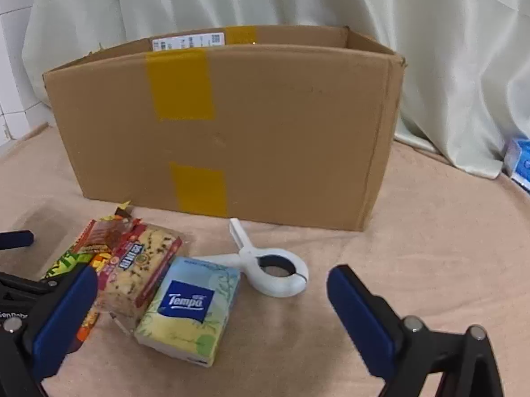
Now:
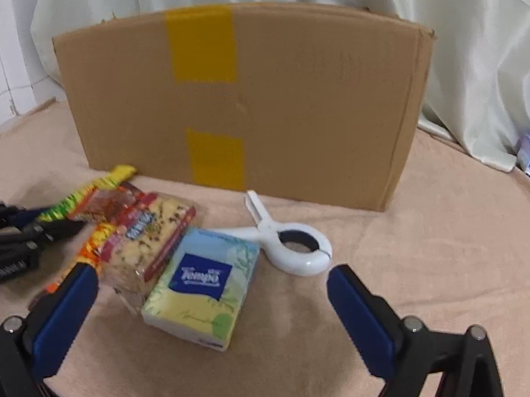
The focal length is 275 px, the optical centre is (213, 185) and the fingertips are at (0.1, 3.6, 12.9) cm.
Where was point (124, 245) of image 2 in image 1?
[117, 275]
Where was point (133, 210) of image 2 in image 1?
[126, 241]
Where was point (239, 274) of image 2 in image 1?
[221, 299]
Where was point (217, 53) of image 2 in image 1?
[194, 91]
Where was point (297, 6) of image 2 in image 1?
[269, 42]
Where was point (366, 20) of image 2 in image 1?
[335, 54]
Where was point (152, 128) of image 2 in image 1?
[138, 161]
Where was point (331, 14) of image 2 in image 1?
[300, 51]
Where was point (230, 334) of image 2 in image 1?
[213, 352]
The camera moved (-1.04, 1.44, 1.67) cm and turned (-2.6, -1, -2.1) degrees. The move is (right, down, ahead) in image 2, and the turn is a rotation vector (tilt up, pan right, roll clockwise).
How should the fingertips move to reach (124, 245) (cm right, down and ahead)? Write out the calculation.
Same point in image 1: (117, 275)
Lens distortion: too large to triangulate
Depth: about 16.7 cm
Right of the camera: about -5.8 cm
Down from the camera: about 3.9 cm
From the fingertips = (right, down, depth) - fingertips = (-5.8, 3.9, 16.7) - (0.1, 3.6, 12.9) = (-5.9, 0.3, 3.8) cm
Between the fingers? no
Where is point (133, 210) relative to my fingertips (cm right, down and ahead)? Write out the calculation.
Same point in image 1: (126, 241)
Lens distortion: too large to triangulate
Depth: about 19.5 cm
Right of the camera: about -5.8 cm
Down from the camera: about 1.9 cm
From the fingertips = (right, down, depth) - fingertips = (-5.8, 1.9, 19.5) - (0.1, 3.6, 12.9) = (-5.9, -1.7, 6.6) cm
Between the fingers? no
